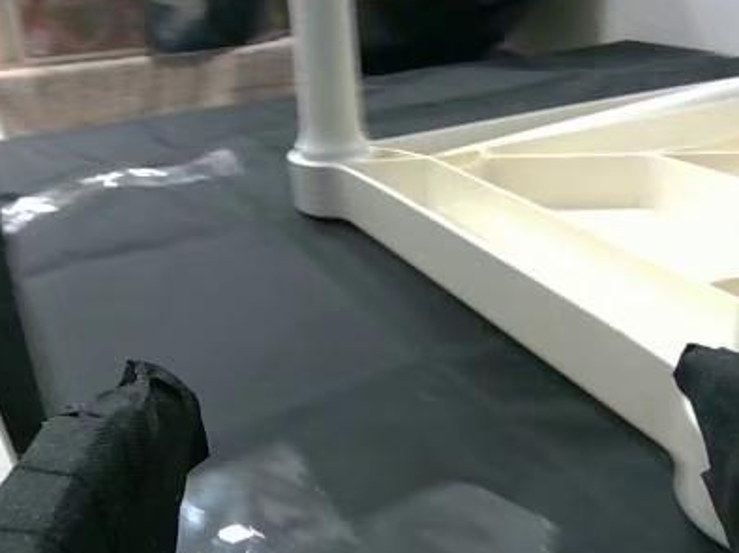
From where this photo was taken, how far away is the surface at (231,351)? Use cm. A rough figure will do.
roughly 34 centimeters
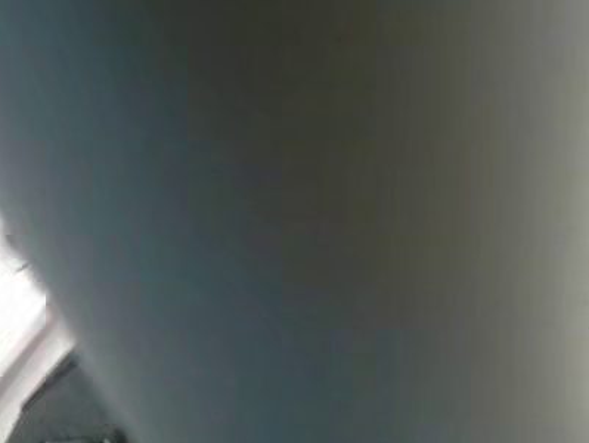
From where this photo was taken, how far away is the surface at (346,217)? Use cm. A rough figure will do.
roughly 4 centimeters
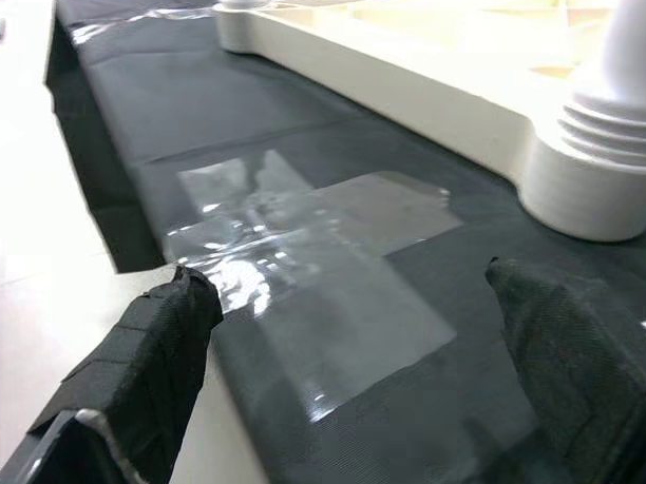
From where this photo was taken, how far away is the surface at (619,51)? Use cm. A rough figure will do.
roughly 16 centimeters
